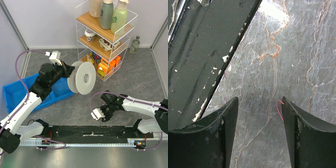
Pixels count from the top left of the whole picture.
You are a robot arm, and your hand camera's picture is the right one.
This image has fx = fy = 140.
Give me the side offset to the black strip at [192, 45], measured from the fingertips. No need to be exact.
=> Roughly 7cm left for the black strip at [192, 45].
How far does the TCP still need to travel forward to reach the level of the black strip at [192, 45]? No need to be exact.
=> 4cm or so.
